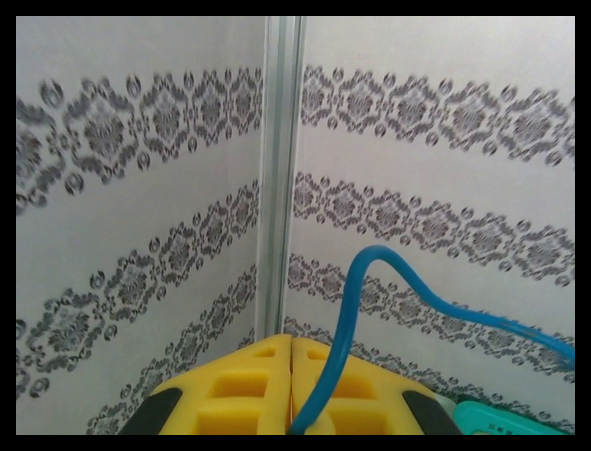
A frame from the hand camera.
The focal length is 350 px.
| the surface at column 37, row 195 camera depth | 20.5 cm. |
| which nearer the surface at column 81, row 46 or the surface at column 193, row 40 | The surface at column 81, row 46. |
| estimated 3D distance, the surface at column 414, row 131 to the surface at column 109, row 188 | 32.2 cm. |
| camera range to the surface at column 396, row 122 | 39.9 cm. |
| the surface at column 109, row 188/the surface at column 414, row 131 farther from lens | The surface at column 414, row 131. |
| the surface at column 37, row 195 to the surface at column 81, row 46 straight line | 9.4 cm. |
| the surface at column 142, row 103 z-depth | 25.5 cm. |
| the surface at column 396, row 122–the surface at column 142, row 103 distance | 27.7 cm. |
